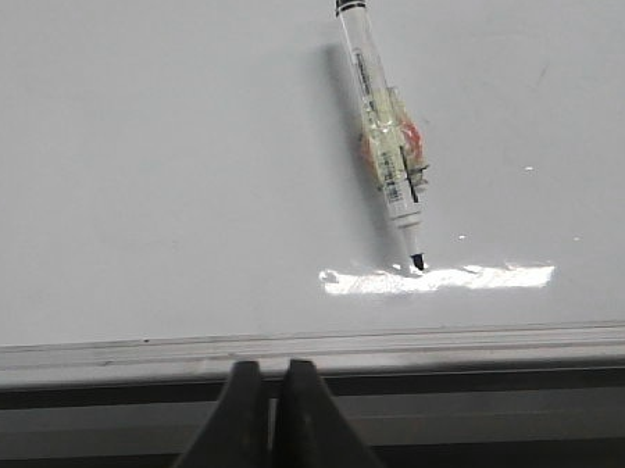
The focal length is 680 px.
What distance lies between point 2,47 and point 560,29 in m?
0.288

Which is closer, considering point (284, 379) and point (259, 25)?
point (284, 379)

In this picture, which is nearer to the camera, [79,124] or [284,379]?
[284,379]

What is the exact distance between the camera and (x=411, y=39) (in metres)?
0.355

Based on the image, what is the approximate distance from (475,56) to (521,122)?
0.041m

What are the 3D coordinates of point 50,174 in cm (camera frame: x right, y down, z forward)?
(-13.1, -3.0, 33.5)

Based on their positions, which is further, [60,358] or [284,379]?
[60,358]

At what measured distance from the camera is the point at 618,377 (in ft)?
1.106

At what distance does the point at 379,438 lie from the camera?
0.370 meters

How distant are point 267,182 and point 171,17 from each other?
10.3 cm

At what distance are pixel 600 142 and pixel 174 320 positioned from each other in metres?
0.227

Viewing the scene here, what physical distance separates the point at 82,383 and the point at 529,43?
0.911 feet

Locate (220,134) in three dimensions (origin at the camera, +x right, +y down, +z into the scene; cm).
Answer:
(-4.7, -5.1, 34.3)

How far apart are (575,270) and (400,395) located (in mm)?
103

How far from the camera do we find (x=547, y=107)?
0.351 metres

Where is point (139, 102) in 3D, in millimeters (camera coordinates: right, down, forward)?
(-88, -67, 344)

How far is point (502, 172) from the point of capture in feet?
1.132

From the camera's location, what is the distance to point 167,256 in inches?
13.02

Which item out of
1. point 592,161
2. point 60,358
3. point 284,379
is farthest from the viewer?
point 592,161

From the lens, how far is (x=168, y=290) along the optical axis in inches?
12.92

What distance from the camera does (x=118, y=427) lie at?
339mm

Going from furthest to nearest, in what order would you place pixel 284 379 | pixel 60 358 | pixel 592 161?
pixel 592 161, pixel 60 358, pixel 284 379

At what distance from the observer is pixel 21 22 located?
34.9 cm
